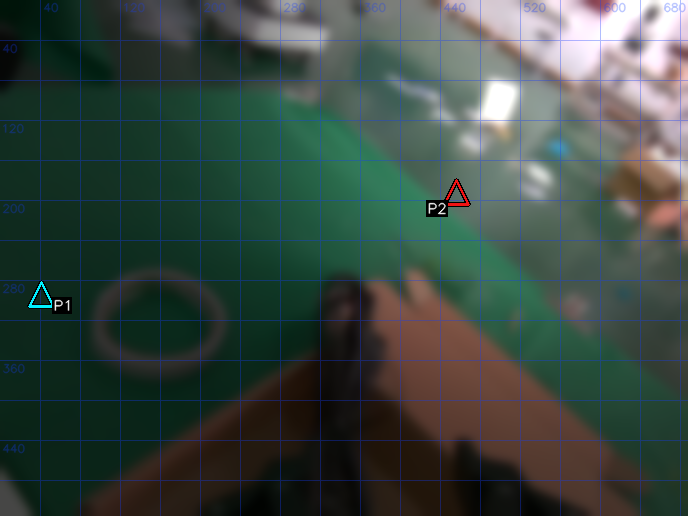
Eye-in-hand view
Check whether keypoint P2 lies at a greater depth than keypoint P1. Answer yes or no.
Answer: Yes
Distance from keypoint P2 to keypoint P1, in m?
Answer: 2.58 m
